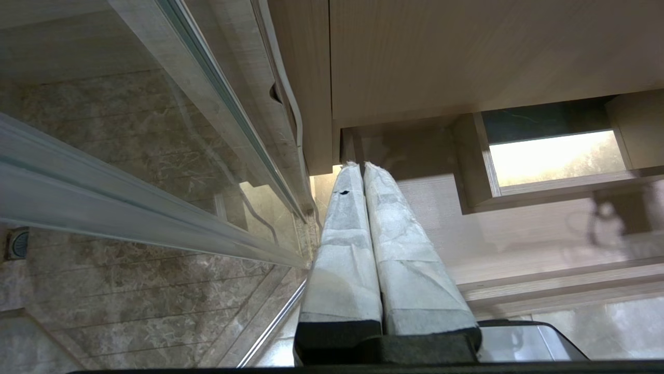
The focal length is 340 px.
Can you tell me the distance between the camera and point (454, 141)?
76.1 centimetres

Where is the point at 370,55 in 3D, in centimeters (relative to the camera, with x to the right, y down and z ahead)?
(4.6, -15.7, 38.7)

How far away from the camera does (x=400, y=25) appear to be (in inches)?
13.56

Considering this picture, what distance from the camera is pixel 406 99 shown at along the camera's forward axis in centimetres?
50.7

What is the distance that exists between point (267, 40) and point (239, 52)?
0.088 feet

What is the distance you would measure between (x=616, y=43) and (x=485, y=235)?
16.40 inches

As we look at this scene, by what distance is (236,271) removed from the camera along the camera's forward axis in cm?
93.2

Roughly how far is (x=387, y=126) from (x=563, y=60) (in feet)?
1.059

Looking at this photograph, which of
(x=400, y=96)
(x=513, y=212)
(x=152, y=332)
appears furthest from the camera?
(x=152, y=332)

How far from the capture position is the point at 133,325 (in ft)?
2.931

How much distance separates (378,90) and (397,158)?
312 mm

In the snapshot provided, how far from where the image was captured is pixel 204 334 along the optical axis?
35.03 inches

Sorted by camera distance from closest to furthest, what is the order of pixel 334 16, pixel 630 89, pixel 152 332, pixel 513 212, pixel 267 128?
pixel 334 16 → pixel 267 128 → pixel 630 89 → pixel 513 212 → pixel 152 332

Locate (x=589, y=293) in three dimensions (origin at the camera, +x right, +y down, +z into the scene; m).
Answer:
(0.416, 0.161, 0.537)

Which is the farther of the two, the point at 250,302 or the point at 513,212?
the point at 250,302

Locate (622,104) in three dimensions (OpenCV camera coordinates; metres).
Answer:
(0.662, -0.199, 0.758)

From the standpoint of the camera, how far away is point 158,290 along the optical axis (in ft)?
2.999

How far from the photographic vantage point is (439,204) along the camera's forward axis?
745 mm

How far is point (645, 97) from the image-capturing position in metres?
0.709

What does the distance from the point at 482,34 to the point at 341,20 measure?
6.62 inches

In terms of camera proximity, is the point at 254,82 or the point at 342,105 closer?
the point at 254,82

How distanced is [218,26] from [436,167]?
60.7 centimetres

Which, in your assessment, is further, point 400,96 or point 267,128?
point 400,96
